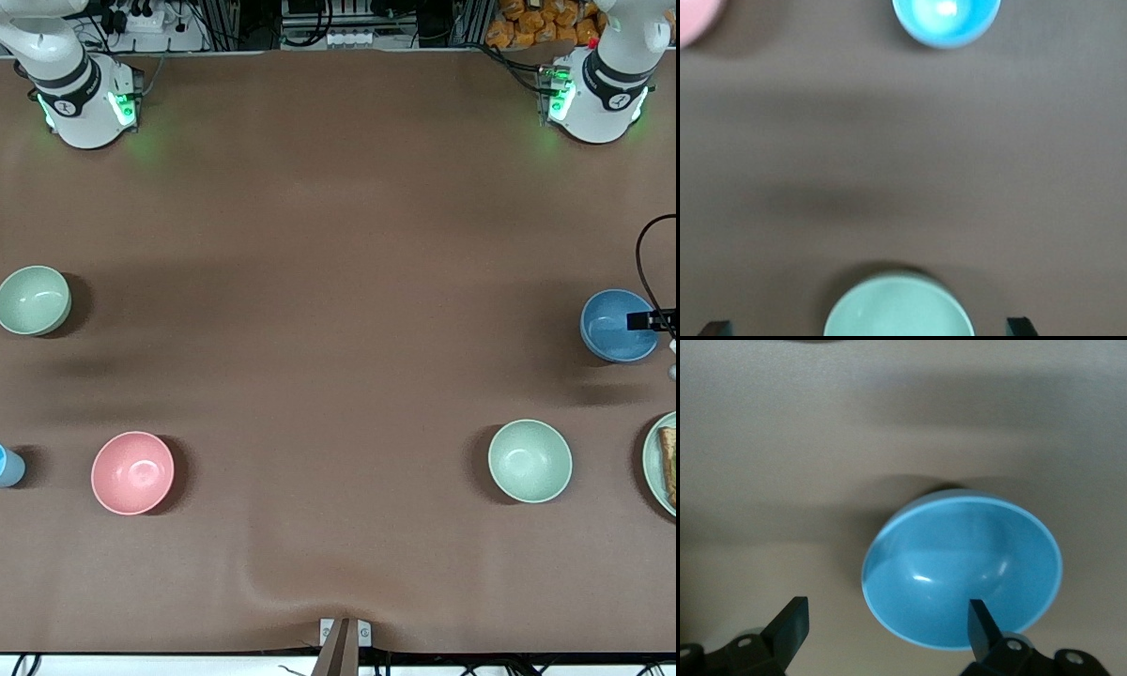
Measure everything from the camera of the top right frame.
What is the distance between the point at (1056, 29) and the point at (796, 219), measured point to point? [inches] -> Just about 11.5 in.
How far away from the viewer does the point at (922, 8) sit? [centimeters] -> Its depth is about 38.7 cm.
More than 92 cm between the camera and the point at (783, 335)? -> no
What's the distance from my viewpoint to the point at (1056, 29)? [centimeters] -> Depth: 39.2 cm.
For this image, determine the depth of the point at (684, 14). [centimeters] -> Estimated at 39.7 cm.
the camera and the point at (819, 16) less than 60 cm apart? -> yes
